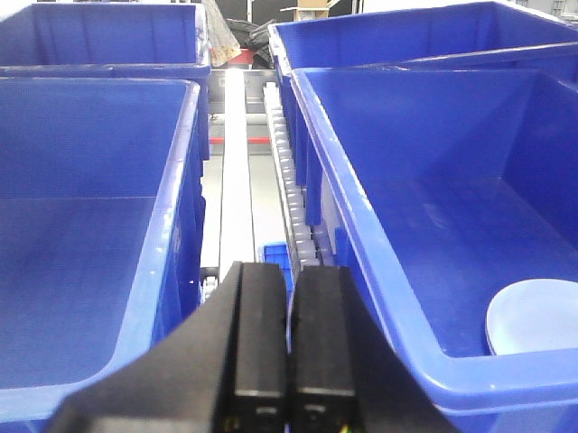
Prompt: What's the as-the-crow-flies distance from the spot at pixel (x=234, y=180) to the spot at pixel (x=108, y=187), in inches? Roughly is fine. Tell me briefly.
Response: Just about 7 in.

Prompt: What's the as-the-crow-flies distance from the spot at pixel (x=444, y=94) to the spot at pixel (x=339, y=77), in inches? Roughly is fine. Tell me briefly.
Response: Just about 6 in.

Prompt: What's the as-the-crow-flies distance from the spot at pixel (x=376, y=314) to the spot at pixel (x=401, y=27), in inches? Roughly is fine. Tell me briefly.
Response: Just about 32 in.

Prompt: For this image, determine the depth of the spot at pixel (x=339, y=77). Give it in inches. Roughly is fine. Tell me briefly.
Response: Around 23 in.

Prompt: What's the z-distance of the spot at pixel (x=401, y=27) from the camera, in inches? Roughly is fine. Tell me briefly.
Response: Around 37 in.

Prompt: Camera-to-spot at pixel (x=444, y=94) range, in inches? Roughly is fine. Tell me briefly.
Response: 24 in from the camera.

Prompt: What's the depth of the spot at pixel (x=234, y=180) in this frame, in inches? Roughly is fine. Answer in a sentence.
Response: That's 25 in.

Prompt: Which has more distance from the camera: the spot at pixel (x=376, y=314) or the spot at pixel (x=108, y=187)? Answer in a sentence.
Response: The spot at pixel (x=108, y=187) lies farther out.

